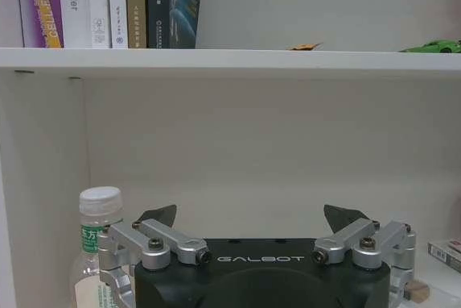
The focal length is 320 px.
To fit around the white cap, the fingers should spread 1.5 in.
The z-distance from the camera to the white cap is 12.1 in.
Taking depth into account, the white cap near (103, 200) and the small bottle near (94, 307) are 4.1 in apart.
